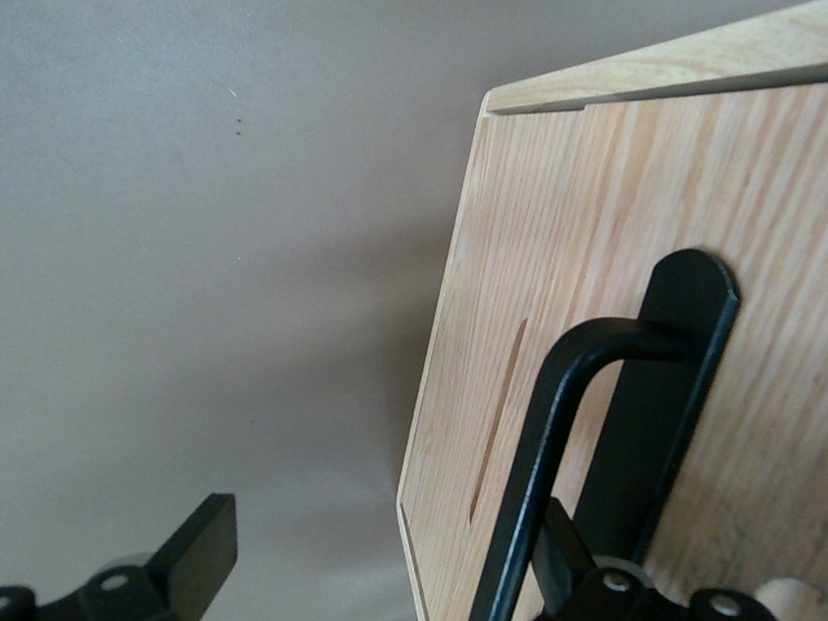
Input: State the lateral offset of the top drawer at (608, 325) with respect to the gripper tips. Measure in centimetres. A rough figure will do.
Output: Approximately 6 centimetres to the right.
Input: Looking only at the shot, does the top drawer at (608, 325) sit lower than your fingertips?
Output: No.
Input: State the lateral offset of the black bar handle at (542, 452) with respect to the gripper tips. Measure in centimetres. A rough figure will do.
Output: Approximately 4 centimetres to the right.
